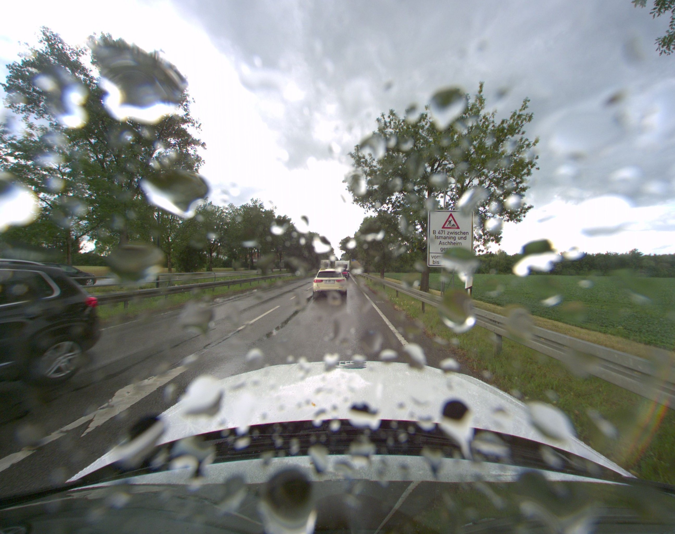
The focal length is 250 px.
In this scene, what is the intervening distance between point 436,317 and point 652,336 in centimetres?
986

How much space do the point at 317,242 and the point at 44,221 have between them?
161 feet

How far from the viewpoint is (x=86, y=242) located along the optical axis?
81.3ft

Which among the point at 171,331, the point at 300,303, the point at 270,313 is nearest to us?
the point at 171,331

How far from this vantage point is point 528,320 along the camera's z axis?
39.3 ft

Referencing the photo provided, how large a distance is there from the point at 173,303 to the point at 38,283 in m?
7.60

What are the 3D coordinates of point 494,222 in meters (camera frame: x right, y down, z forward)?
(10.44, -2.88, 17.28)

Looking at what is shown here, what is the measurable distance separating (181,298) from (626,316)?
76.0 ft

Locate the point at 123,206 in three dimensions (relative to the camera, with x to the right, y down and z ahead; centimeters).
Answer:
(-2010, -530, 2319)

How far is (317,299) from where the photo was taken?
12.6 metres

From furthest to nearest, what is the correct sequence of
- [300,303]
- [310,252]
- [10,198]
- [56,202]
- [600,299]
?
[310,252] → [56,202] → [600,299] → [10,198] → [300,303]

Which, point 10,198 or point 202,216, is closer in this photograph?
point 10,198

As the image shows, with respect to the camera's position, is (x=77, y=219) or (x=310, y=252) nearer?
(x=77, y=219)

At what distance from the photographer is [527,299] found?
21702mm

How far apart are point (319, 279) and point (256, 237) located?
32305 millimetres

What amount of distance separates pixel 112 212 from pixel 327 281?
23338mm

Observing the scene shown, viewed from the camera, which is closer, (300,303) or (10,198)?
(300,303)

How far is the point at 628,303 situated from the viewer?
746 inches

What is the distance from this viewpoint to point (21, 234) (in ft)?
59.4

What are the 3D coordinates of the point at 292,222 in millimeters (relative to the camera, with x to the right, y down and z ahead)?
(-11796, -9955, 59714)

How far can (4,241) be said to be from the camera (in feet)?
56.4

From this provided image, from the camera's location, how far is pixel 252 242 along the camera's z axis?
4093 cm

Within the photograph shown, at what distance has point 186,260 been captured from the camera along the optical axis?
42.6 metres
